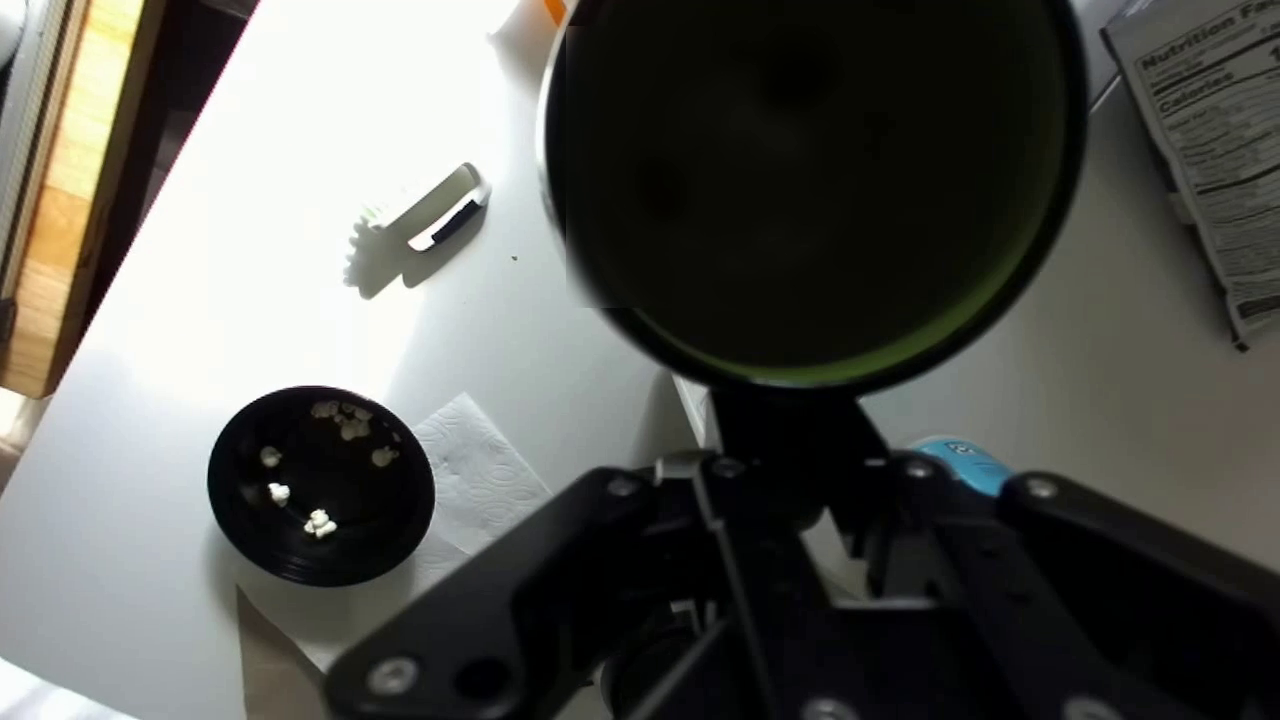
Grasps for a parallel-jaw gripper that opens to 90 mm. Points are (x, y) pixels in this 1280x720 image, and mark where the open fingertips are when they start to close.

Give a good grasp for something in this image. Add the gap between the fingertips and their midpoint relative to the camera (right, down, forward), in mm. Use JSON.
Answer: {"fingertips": [[386, 162], [457, 250]], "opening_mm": 87, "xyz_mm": [-182, -128, 602]}

